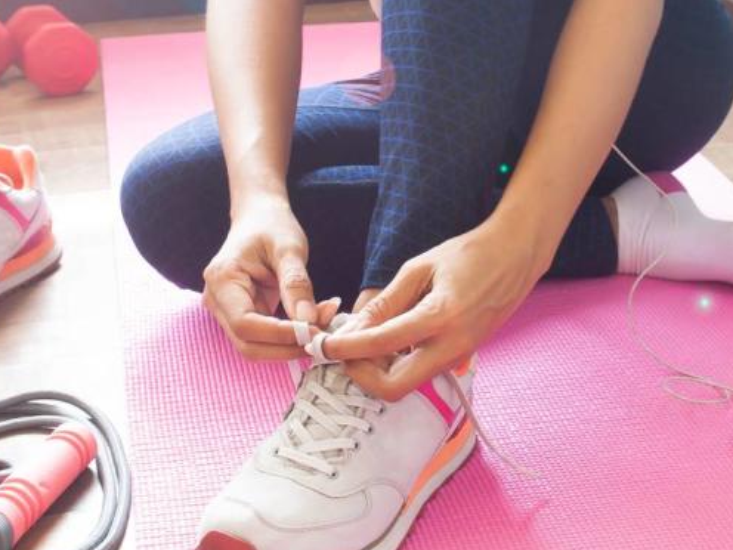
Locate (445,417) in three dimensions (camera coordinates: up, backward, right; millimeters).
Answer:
(-112, -1005, 62)

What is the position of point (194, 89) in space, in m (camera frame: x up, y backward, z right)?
(0.32, -2.27, -0.30)

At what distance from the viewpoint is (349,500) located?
3.03 feet

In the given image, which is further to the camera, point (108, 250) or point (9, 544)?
point (108, 250)

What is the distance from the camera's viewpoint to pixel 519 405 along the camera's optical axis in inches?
44.5

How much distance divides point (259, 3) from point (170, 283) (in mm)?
413

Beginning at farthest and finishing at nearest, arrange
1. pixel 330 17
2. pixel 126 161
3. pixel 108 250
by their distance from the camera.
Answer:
1. pixel 330 17
2. pixel 126 161
3. pixel 108 250

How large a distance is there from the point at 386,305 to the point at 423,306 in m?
0.03

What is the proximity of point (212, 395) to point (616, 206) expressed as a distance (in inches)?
18.7

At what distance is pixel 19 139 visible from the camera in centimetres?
213

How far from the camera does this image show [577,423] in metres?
1.10

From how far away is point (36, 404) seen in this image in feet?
3.89

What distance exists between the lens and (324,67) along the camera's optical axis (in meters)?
2.38

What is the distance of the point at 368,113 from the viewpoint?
4.27 ft

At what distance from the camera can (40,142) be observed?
6.84 ft

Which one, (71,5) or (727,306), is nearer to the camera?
(727,306)

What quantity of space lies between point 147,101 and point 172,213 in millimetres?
1007

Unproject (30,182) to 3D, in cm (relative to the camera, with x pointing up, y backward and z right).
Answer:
(10, -148, -37)

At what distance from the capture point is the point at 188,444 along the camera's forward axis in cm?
110

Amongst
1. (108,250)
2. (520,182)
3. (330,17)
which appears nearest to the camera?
(520,182)

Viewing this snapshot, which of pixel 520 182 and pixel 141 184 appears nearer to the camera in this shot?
pixel 520 182

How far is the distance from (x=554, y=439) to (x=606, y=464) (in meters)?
0.06

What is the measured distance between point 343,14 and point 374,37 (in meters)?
0.37
